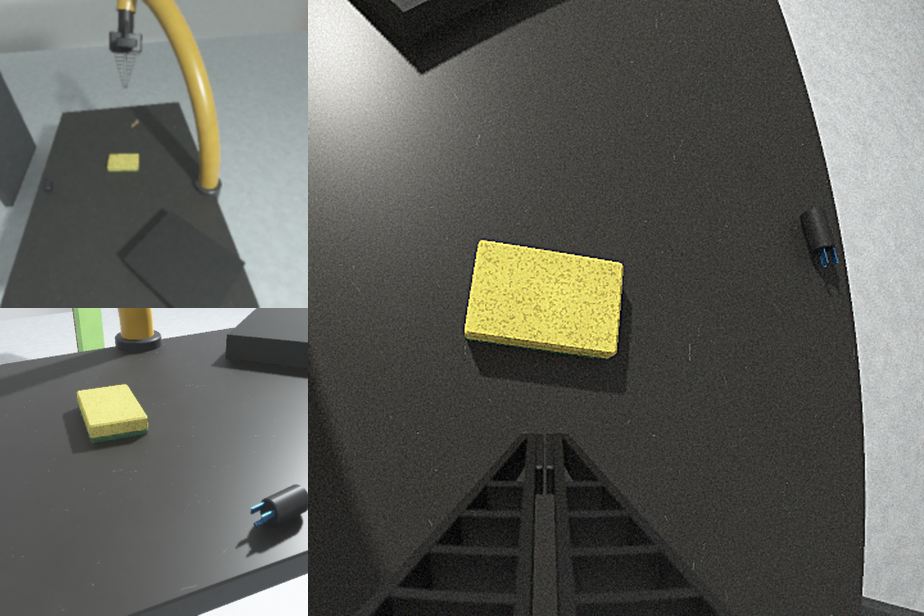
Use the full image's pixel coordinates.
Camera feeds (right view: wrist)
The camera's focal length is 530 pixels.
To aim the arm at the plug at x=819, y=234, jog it 0.253 m to the right and 0.041 m up.
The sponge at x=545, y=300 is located 0.257 m from the end effector's fingertips.
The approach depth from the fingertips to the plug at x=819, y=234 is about 0.324 m.
